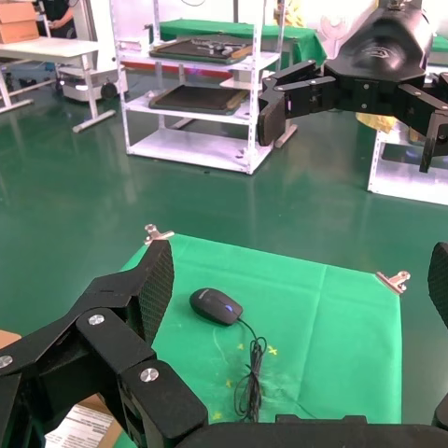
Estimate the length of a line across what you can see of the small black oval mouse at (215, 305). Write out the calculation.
Actual size ≈ 5.4 cm
Edge pixels: (209, 320), (222, 293)
Size in the image = sqrt((222 - 209)^2 + (320 - 293)^2) = 30 px
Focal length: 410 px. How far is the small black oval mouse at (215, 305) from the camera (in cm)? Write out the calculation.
Distance from the camera = focal length * actual size / size in the image = 410 * 5.4 / 30 = 73.8 cm
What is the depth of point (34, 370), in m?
0.092
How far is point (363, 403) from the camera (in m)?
0.626
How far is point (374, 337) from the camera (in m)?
0.734
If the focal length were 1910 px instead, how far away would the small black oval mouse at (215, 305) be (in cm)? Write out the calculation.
Distance from the camera = focal length * actual size / size in the image = 1910 * 5.4 / 30 = 343.8 cm
